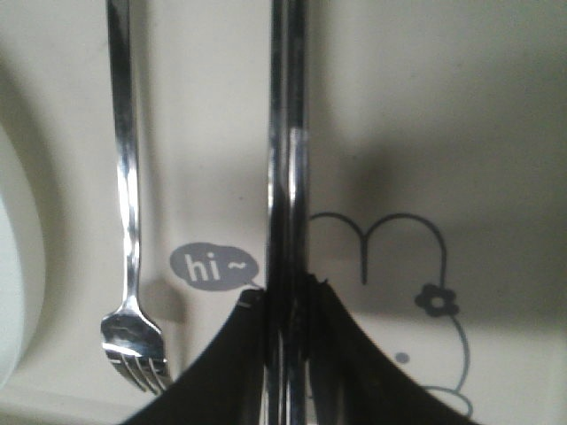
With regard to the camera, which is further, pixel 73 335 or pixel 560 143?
pixel 73 335

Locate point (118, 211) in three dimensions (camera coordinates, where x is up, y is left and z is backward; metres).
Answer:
(-0.003, 0.055, -0.148)

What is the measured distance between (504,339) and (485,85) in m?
0.073

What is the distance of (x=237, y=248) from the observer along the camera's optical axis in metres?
0.142

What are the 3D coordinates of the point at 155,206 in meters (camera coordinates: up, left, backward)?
(-0.001, 0.041, -0.144)

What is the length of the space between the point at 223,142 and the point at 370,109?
4.4 centimetres

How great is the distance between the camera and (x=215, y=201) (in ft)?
0.454

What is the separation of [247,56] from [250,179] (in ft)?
0.116

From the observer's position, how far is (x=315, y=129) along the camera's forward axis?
0.404 feet

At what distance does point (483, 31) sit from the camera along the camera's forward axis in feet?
0.346

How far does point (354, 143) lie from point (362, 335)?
0.180ft

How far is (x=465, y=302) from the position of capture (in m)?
0.127

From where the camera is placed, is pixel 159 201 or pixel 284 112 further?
pixel 159 201

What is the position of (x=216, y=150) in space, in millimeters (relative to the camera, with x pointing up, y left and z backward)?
(16, 20, -133)

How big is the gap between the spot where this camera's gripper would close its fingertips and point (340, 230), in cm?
3.1

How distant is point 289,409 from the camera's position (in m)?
0.126

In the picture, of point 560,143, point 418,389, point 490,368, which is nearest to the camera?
point 418,389

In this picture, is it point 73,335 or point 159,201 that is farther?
point 73,335

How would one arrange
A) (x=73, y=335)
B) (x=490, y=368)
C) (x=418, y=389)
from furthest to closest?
(x=73, y=335) > (x=490, y=368) > (x=418, y=389)

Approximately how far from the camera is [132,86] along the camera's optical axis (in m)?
0.131

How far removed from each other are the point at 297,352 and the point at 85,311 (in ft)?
0.297

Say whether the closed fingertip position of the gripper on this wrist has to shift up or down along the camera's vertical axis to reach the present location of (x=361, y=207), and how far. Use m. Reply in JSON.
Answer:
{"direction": "up", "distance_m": 0.030}

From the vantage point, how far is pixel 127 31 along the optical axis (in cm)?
12.5

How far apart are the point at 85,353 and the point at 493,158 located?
162mm

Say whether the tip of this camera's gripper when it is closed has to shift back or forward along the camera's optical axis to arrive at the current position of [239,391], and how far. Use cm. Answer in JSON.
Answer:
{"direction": "back", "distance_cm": 4.6}

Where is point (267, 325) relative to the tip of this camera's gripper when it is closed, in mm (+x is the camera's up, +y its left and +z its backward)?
(0, 6, 2)

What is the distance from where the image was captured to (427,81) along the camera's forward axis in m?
0.112
